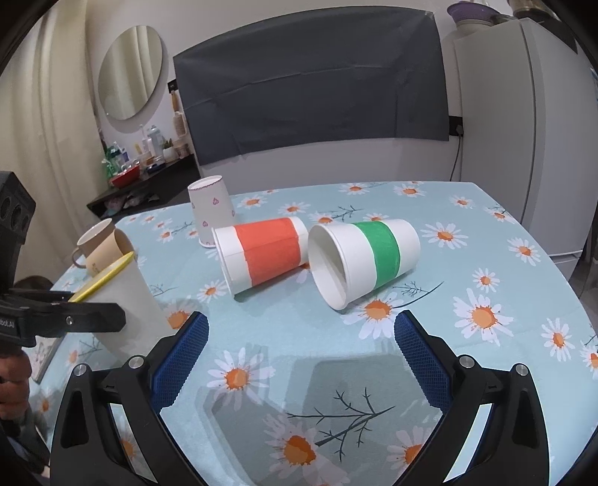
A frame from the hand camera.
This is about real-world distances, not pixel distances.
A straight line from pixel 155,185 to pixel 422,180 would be 110.7 cm long.
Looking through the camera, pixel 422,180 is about 87.2 cm away.
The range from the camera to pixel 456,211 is 30.3 cm.
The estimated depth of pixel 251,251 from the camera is 20.5 cm.
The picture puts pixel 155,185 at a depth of 77.7 cm.
